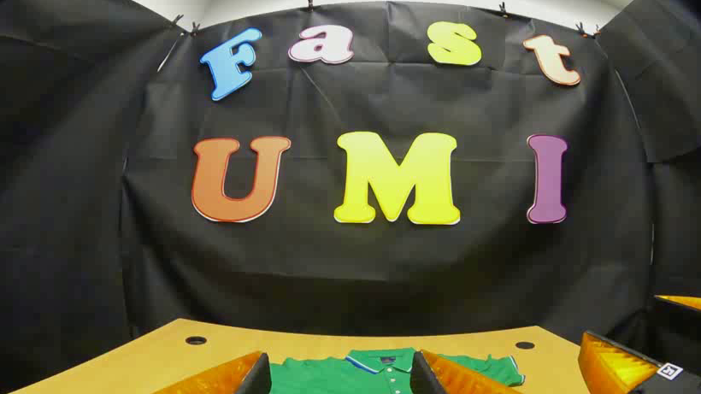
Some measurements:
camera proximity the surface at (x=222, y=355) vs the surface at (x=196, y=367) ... The surface at (x=196, y=367).
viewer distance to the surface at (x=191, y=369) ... 362 millimeters.
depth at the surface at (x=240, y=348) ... 490 millimeters.
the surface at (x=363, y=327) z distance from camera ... 653 millimeters.
